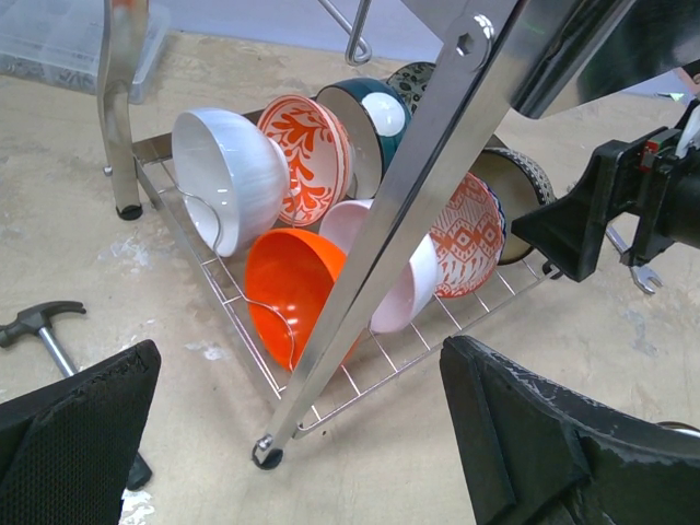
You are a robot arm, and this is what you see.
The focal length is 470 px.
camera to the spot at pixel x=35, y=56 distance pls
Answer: 46.7 centimetres
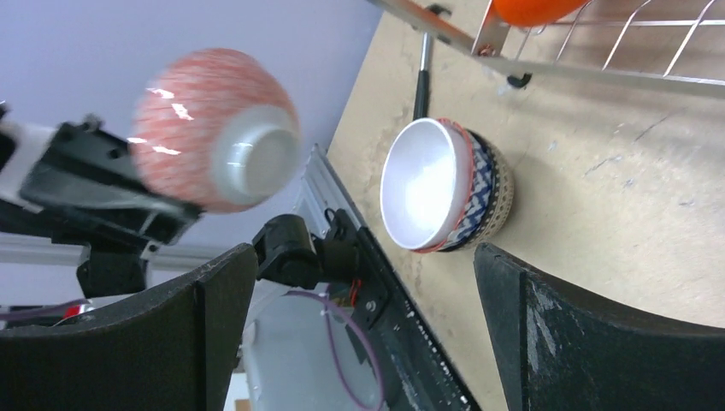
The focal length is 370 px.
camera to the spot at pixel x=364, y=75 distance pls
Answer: 62.0 centimetres
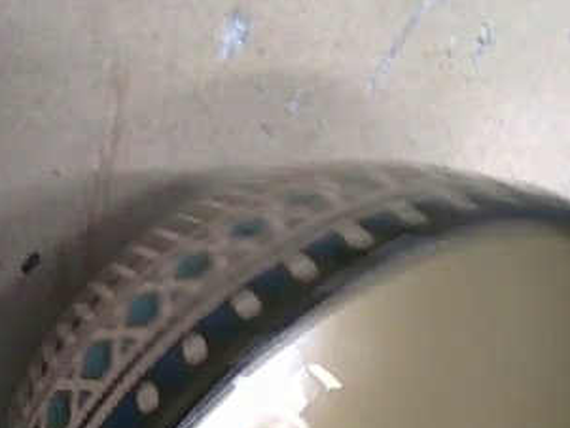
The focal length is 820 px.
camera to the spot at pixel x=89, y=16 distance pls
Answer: 12.4 centimetres
